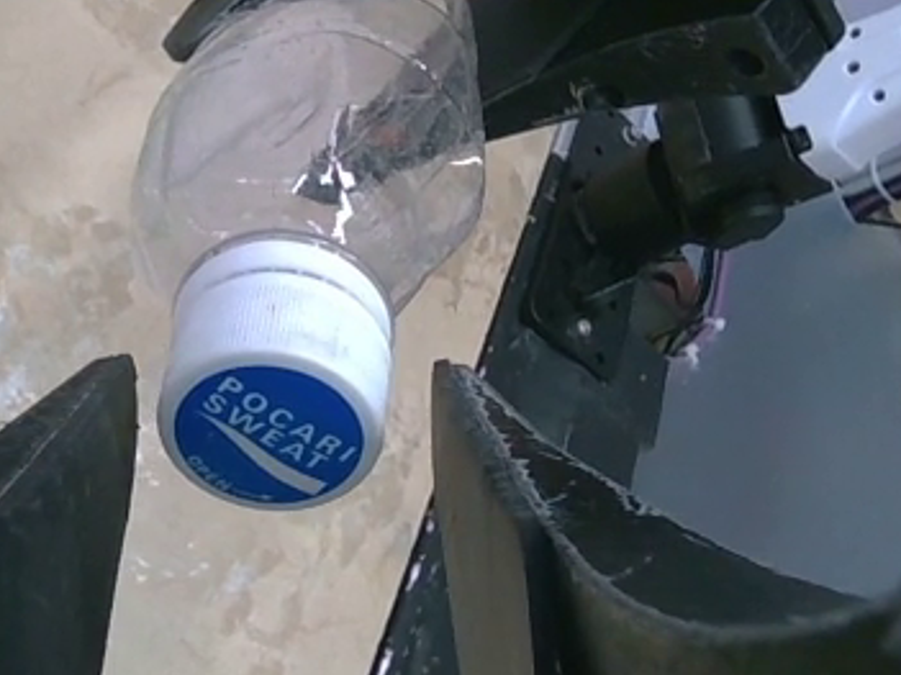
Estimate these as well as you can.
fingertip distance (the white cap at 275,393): 1.0 inches
